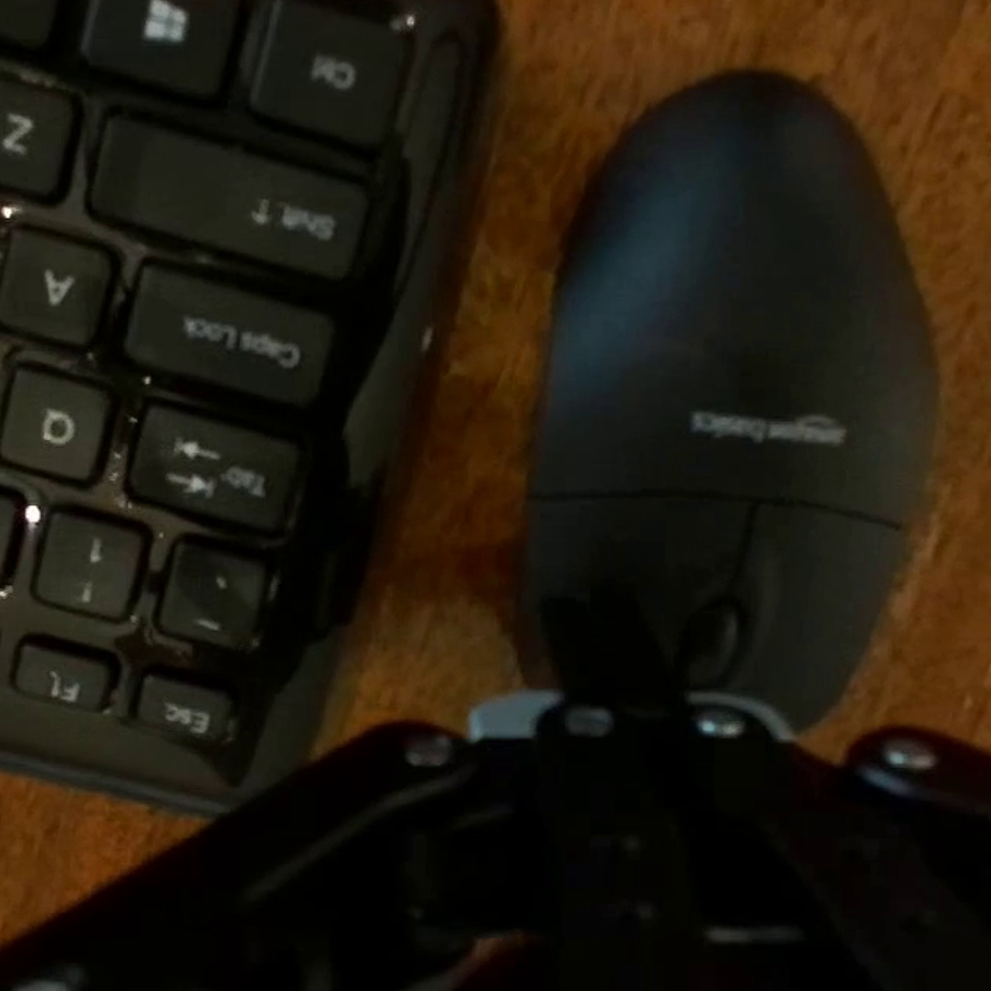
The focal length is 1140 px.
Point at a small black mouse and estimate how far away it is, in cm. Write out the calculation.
Location: (740, 301)
Endpoints: (546, 362), (934, 427)
Size in pixels = √((934 − 546)² + (427 − 362)²) = 393 px
Physical size ≈ 5.7 cm
Depth = focal length × physical size / size in pixels = 1140 × 5.7 / 393 = 16.5 cm
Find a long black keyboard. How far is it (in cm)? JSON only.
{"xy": [53, 278], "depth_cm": 16.2}
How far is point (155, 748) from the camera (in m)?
0.18
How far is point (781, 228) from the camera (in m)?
0.16
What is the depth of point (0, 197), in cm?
16.1
